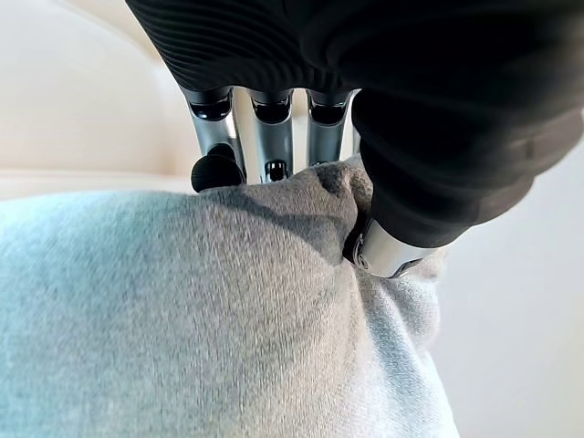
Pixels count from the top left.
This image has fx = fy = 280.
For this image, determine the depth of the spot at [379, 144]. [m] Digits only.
0.063
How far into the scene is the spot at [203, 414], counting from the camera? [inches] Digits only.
3.0
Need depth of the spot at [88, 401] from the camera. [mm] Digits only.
71
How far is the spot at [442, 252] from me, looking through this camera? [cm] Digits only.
11.7
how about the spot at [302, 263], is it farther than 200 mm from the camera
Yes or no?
no
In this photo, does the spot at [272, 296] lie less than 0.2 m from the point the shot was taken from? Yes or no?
yes
